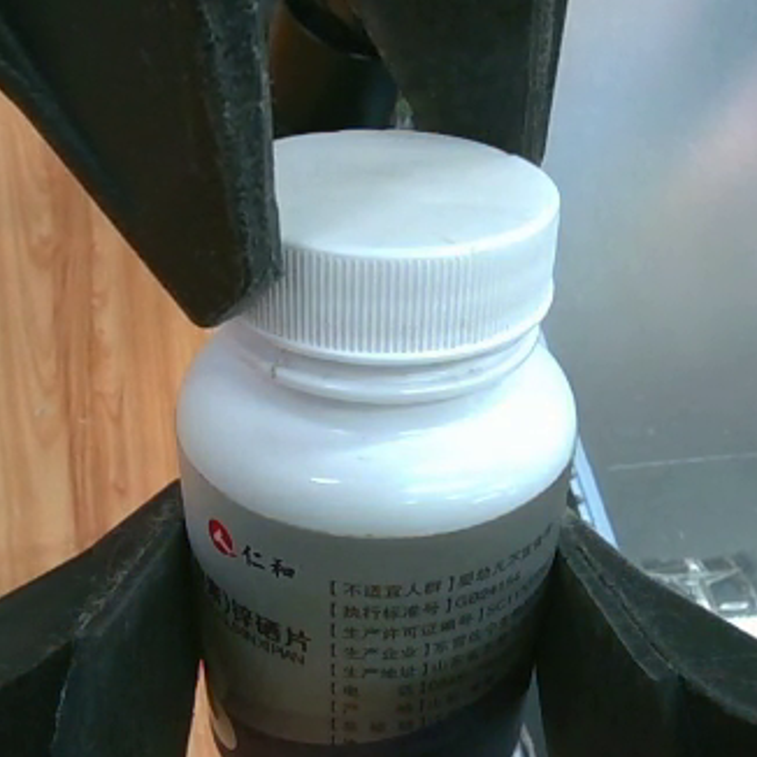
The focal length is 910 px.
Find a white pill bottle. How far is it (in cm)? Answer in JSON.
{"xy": [375, 423], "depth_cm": 9.4}
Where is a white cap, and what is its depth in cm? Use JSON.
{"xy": [416, 238], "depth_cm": 8.6}
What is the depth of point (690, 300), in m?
0.441
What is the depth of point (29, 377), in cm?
31.2
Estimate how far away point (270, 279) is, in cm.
8.6
